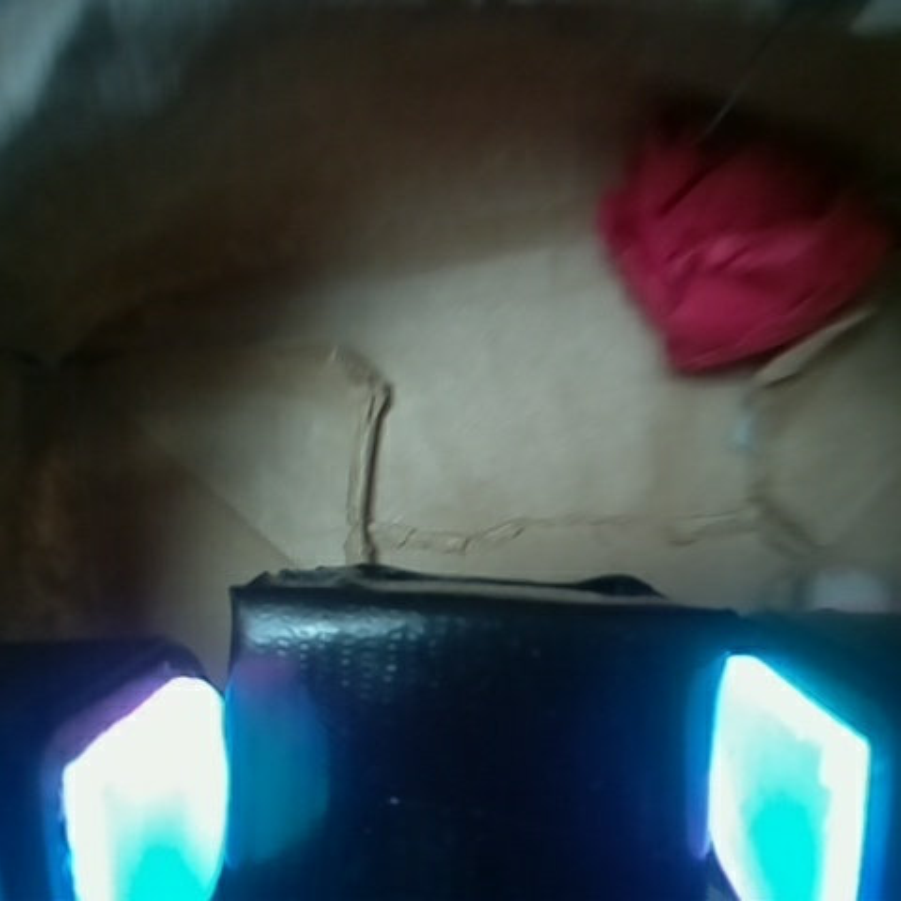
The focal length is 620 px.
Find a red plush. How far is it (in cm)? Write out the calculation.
Position in the image: (736, 252)
Endpoints: (681, 128), (803, 335)
Apparent size = √((803 − 681)² + (335 − 128)²) = 240 px
True size ≈ 5.1 cm
Distance = focal length × true size / apparent size = 620 × 5.1 / 240 = 13.2 cm
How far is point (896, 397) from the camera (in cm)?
14.8
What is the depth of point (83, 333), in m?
0.183
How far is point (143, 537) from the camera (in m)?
0.190
